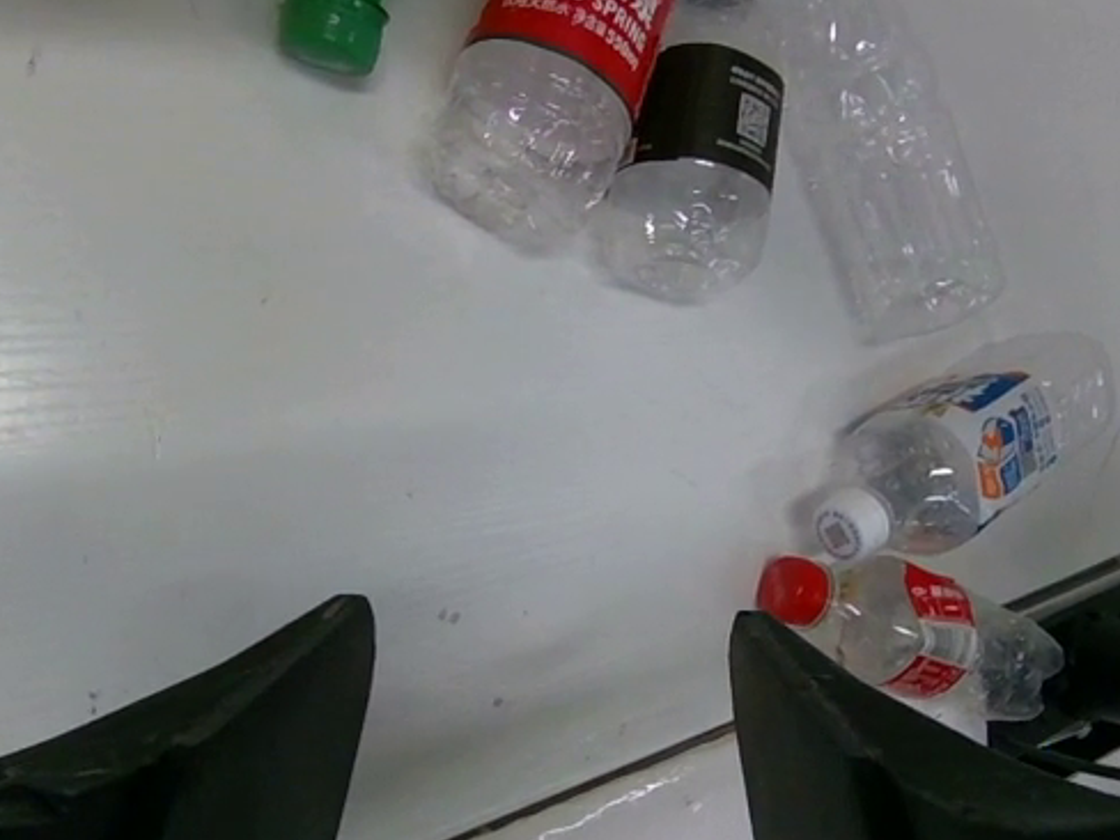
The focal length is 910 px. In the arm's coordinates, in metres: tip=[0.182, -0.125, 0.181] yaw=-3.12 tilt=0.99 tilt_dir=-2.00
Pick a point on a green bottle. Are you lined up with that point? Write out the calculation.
Green bottle: at (338, 17)
Where the gripper would land if lowered vertically: (266, 552)
Error right in the image: about 0.013 m
Error up in the image: about 0.164 m
Image right, in the arm's axes = (cos(yaw), sin(yaw)) = (cos(-3.12), sin(-3.12)) = (-1.000, -0.022)
Image up, in the arm's axes = (-sin(yaw), cos(yaw)) = (0.022, -1.000)
Move = error right * image right + error up * image up = 0.013 * (-1.000, -0.022) + 0.164 * (0.022, -1.000) = (-0.009, -0.164) m
Goal = tip + move = (0.182, -0.125) + (-0.009, -0.164) = (0.173, -0.289) m
Length of the move = sqrt((-0.009)^2 + (-0.164)^2) = 0.164 m
Lined up (within 0.02 m)? 0.164 >= 0.02, so no
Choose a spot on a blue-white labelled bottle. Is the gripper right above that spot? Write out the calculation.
Blue-white labelled bottle: at (965, 455)
Where the gripper would land if lowered vertically: (266, 552)
Error right in the image: about 0.282 m
Error up in the image: about 0.039 m
Image right, in the arm's axes = (cos(yaw), sin(yaw)) = (cos(-3.12), sin(-3.12)) = (-1.000, -0.022)
Image up, in the arm's axes = (-sin(yaw), cos(yaw)) = (0.022, -1.000)
Move = error right * image right + error up * image up = 0.282 * (-1.000, -0.022) + 0.039 * (0.022, -1.000) = (-0.281, -0.045) m
Goal = tip + move = (0.182, -0.125) + (-0.281, -0.045) = (-0.099, -0.170) m
Length of the move = sqrt((-0.281)^2 + (-0.045)^2) = 0.285 m
Lined up (within 0.02 m)? 0.285 >= 0.02, so no
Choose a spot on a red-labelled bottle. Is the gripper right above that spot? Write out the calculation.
Red-labelled bottle: at (558, 72)
Where the gripper would land if lowered vertically: (266, 552)
Error right in the image: about 0.071 m
Error up in the image: about 0.150 m
Image right, in the arm's axes = (cos(yaw), sin(yaw)) = (cos(-3.12), sin(-3.12)) = (-1.000, -0.022)
Image up, in the arm's axes = (-sin(yaw), cos(yaw)) = (0.022, -1.000)
Move = error right * image right + error up * image up = 0.071 * (-1.000, -0.022) + 0.150 * (0.022, -1.000) = (-0.068, -0.152) m
Goal = tip + move = (0.182, -0.125) + (-0.068, -0.152) = (0.114, -0.277) m
Length of the move = sqrt((-0.068)^2 + (-0.152)^2) = 0.167 m
Lined up (within 0.02 m)? 0.167 >= 0.02, so no
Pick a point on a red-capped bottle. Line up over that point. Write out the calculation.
Red-capped bottle: at (916, 636)
Where the gripper would land if lowered vertically: (266, 552)
Error right in the image: about 0.271 m
Error up in the image: about -0.043 m
Image right, in the arm's axes = (cos(yaw), sin(yaw)) = (cos(-3.12), sin(-3.12)) = (-1.000, -0.022)
Image up, in the arm's axes = (-sin(yaw), cos(yaw)) = (0.022, -1.000)
Move = error right * image right + error up * image up = 0.271 * (-1.000, -0.022) + (-0.043) * (0.022, -1.000) = (-0.272, 0.037) m
Goal = tip + move = (0.182, -0.125) + (-0.272, 0.037) = (-0.090, -0.088) m
Length of the move = sqrt((-0.272)^2 + 0.037^2) = 0.275 m
Lined up before the move (within 0.02 m)? 0.275 >= 0.02, so no
